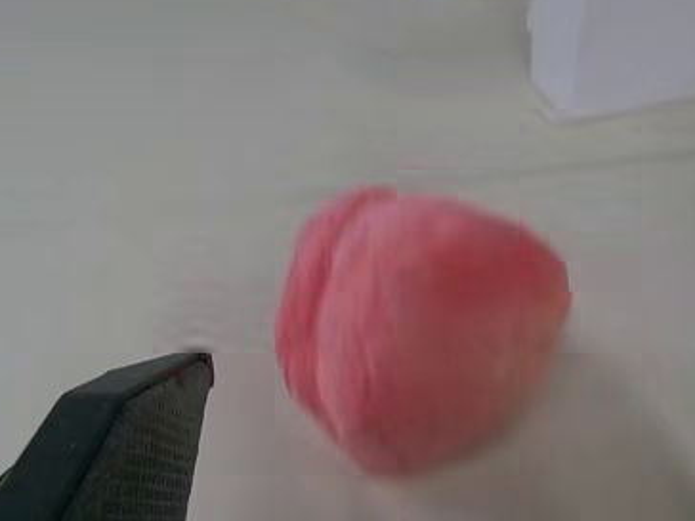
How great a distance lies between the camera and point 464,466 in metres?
0.165

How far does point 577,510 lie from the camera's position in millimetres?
153

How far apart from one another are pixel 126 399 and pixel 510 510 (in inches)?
4.12

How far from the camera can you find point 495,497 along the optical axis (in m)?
0.158

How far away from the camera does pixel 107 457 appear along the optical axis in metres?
0.070

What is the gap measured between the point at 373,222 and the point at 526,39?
0.813ft

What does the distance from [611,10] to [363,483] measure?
225 millimetres

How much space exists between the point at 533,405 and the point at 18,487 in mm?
135

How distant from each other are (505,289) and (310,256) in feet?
0.144

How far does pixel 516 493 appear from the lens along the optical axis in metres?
0.159

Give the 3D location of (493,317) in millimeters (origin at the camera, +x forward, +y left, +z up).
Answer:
(161, -32, -12)

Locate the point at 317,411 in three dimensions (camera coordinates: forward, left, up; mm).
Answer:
(172, 7, -35)

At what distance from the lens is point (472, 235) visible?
15.7 cm

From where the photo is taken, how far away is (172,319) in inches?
8.57

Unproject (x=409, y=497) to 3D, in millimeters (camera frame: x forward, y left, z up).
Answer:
(159, -13, -51)

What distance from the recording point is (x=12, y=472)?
67 millimetres

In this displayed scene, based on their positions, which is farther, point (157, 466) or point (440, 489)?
point (440, 489)

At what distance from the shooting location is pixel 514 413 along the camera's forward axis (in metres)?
0.176

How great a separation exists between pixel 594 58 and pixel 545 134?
0.043m
